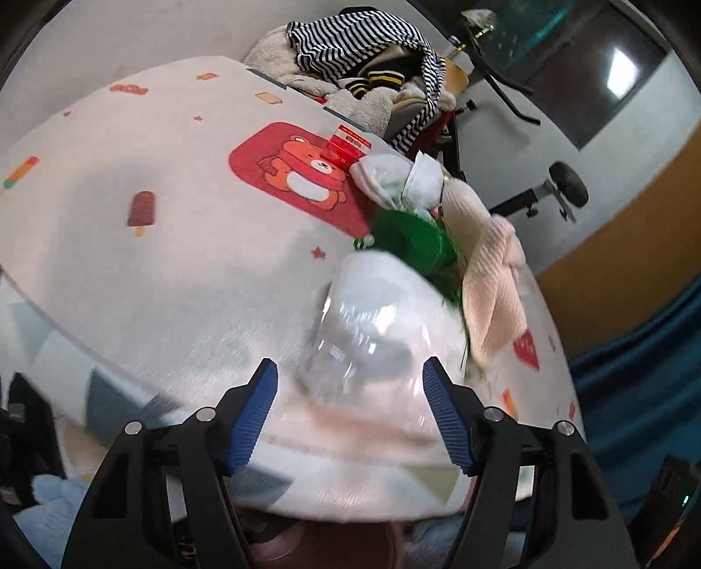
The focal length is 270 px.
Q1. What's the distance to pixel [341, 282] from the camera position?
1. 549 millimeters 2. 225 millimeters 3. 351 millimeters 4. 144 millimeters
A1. 4

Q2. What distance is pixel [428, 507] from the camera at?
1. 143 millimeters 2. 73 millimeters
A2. 1

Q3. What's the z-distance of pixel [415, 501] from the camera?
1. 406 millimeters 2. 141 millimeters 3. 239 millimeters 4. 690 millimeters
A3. 2

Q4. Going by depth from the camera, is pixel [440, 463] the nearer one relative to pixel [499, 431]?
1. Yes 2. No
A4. 2

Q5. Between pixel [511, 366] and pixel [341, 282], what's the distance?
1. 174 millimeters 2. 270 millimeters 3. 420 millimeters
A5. 2

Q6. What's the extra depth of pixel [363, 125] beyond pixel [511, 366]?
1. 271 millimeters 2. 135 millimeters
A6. 1

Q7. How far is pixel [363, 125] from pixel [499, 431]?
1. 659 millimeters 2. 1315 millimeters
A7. 1

